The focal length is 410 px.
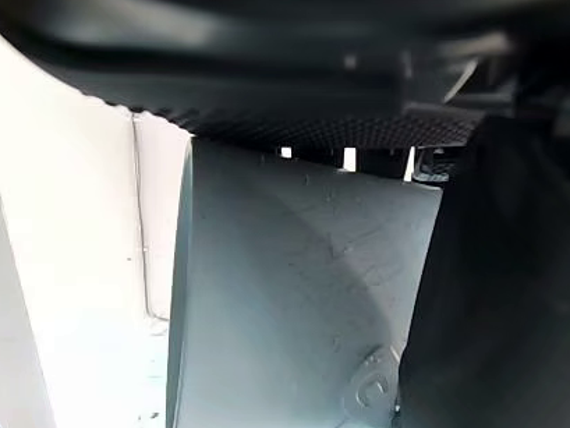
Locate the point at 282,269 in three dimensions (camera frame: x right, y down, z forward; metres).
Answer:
(0.000, 0.011, 0.084)

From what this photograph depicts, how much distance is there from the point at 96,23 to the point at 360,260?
58mm

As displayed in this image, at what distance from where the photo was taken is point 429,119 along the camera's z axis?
0.198ft

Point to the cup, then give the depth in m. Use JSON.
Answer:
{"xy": [294, 311], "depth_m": 0.083}

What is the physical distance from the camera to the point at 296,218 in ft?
0.283

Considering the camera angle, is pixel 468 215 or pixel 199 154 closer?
pixel 468 215

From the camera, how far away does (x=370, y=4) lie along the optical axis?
4.6 centimetres

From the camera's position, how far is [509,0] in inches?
1.66

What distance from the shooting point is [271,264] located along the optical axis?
8.3 centimetres

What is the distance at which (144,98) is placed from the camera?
66 millimetres

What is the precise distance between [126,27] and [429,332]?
5.6cm

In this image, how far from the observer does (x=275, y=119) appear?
6.6cm

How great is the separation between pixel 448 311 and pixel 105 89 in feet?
0.187

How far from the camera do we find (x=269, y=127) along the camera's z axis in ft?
0.236

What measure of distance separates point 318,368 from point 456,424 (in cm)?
3.3

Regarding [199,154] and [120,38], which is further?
[199,154]

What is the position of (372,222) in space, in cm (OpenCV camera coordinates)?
(1.9, 0.2, 8.9)

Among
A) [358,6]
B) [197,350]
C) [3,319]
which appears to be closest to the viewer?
[358,6]
